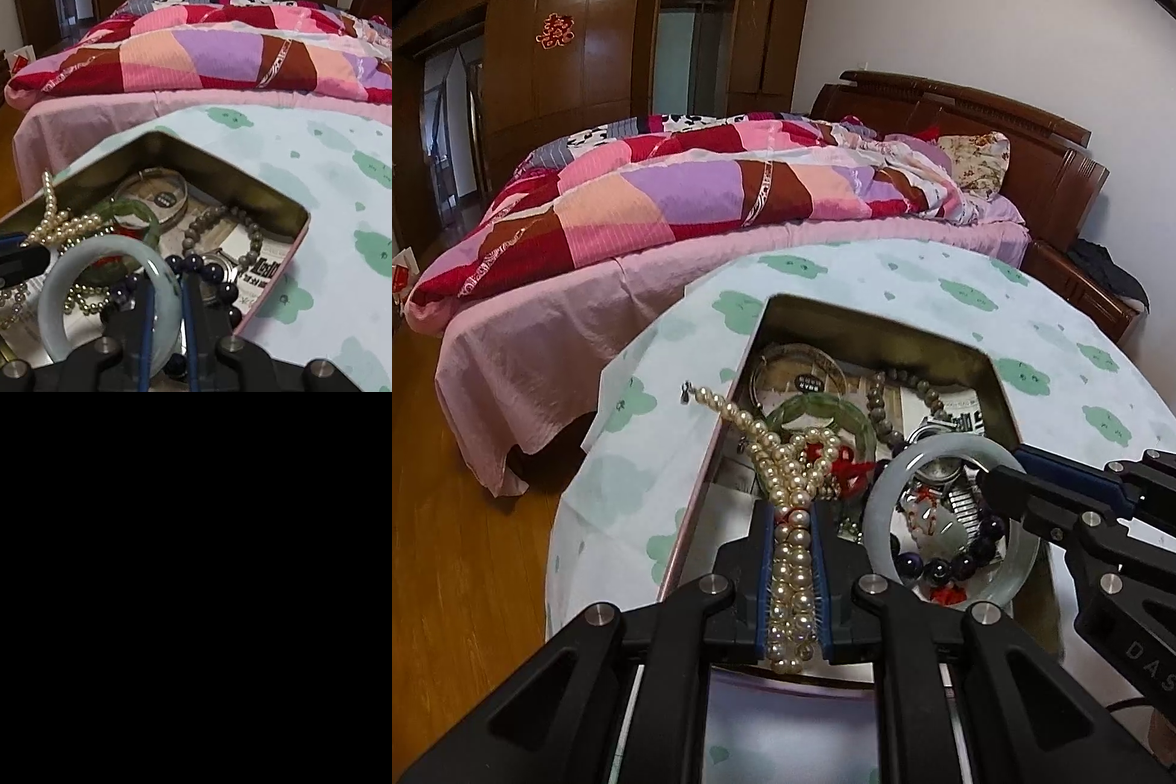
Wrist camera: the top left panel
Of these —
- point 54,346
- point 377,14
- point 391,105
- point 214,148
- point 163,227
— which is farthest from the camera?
point 377,14

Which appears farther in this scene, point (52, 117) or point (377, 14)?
point (377, 14)

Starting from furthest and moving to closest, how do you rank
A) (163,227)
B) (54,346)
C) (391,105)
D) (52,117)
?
1. (391,105)
2. (52,117)
3. (163,227)
4. (54,346)

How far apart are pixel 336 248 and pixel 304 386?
0.18 metres

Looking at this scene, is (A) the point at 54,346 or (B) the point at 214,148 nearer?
(A) the point at 54,346

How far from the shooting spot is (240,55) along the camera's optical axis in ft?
2.45

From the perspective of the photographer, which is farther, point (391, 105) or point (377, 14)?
point (377, 14)

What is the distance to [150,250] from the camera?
132 mm

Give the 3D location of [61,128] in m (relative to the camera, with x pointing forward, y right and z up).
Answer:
(0.736, -0.365, 0.193)

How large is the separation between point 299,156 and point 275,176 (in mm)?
49

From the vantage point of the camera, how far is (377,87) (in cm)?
81.3

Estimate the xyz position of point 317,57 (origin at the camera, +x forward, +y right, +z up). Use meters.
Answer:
(0.800, 0.391, 0.438)

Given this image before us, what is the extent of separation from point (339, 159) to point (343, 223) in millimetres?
96

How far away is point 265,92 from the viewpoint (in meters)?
0.78

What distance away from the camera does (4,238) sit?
0.438 feet

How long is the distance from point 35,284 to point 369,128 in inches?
16.78

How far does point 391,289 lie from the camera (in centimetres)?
18.9

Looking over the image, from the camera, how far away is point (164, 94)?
74.3 centimetres

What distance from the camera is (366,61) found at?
2.776ft

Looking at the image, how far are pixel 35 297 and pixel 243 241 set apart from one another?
0.15 metres

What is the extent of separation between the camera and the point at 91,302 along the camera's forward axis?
17.1 cm

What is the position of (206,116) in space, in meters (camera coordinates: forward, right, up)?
(0.347, 0.013, 0.096)

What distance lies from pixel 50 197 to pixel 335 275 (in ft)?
0.69
